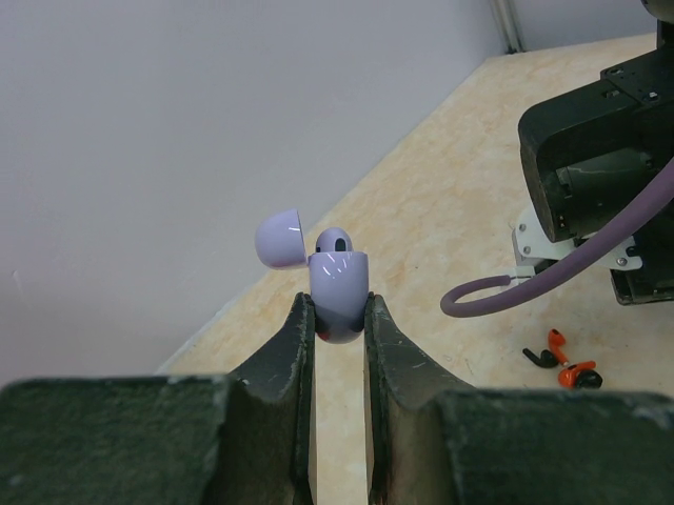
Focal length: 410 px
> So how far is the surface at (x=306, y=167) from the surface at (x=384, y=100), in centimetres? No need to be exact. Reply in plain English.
Estimated: 20 centimetres.
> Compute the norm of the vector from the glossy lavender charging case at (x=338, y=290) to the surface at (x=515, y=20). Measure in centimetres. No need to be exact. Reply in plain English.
Best guess: 92 centimetres.
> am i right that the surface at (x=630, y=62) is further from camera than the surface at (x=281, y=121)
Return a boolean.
false
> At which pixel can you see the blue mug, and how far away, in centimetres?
There isn't a blue mug in this view.
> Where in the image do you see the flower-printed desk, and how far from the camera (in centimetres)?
No flower-printed desk in view, so I can't say.
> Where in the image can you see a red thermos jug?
I can't see the red thermos jug here.
